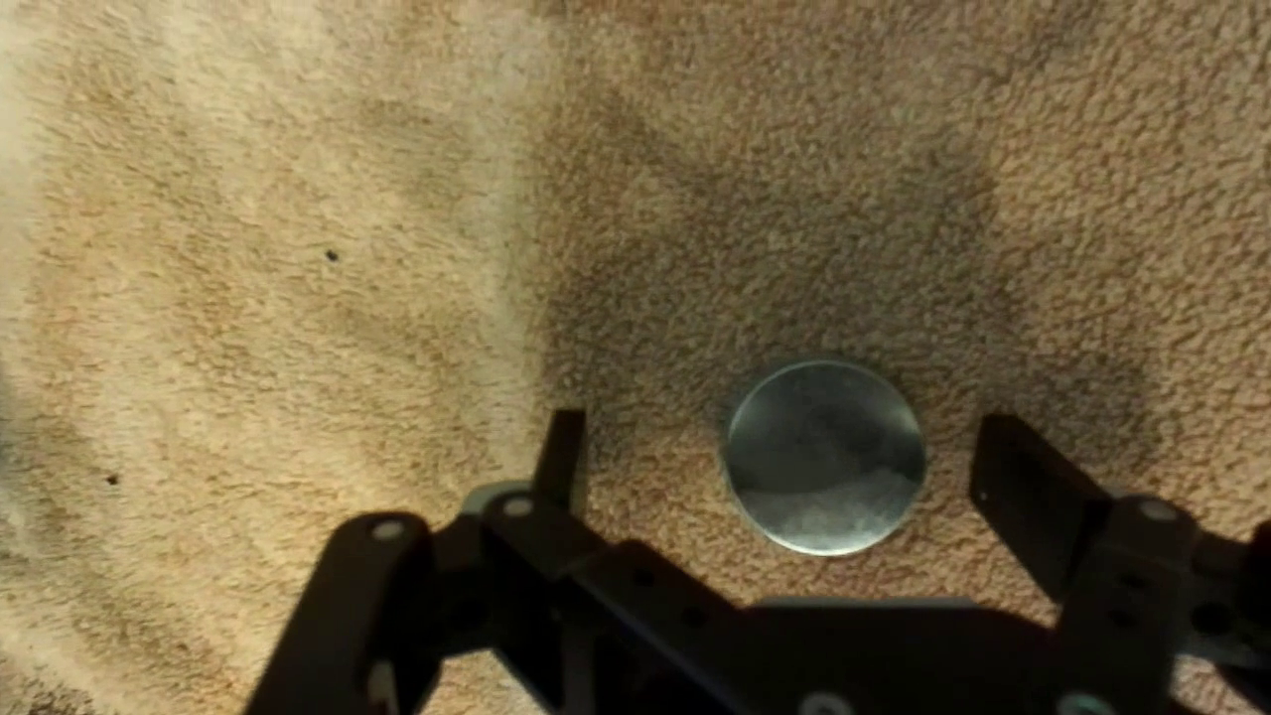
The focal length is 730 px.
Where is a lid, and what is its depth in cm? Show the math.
Position in the image: (825, 463)
Edges: (775, 372), (876, 541)
Span in pixels = sqrt((876 - 775)^2 + (541 - 372)^2) = 197 px
Physical span: about 4.2 cm
Distance from the camera = focal length * physical span / span in pixels = 730 * 4.2 / 197 = 15.6 cm
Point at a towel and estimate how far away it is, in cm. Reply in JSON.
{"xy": [298, 159], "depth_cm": 18.3}
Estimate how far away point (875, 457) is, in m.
0.153
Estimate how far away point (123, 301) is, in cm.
19.3
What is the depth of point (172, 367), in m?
0.191
